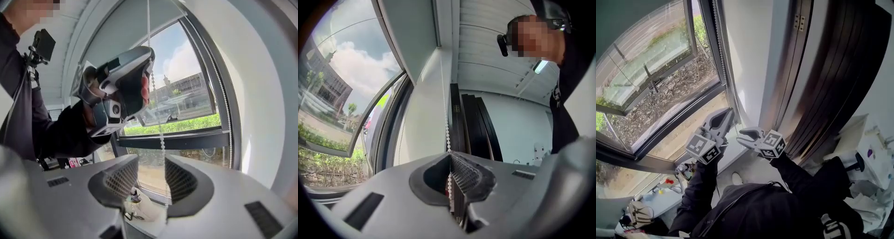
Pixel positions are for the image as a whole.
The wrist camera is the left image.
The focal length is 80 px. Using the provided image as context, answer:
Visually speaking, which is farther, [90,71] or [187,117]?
[187,117]

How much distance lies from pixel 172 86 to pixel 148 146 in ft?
1.666

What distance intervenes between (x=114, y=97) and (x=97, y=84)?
0.040m

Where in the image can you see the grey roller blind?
[134, 18]

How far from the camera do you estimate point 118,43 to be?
1.716 ft

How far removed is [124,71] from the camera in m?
0.119

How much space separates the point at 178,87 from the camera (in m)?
0.633

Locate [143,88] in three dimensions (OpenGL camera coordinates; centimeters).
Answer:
(-1.0, 5.3, -13.8)

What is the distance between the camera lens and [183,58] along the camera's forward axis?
50.4 centimetres

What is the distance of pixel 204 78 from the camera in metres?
0.490

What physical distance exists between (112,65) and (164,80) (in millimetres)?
620

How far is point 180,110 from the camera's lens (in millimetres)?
705

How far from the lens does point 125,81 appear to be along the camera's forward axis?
0.150 m

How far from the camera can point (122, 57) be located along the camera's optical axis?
0.357 ft

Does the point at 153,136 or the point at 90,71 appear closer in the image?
the point at 90,71

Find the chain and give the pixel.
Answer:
[161,137]

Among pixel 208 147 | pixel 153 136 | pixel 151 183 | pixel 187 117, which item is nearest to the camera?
pixel 208 147

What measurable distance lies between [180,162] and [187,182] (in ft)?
0.073

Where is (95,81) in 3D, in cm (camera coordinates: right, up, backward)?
(-9.5, 6.5, -12.6)
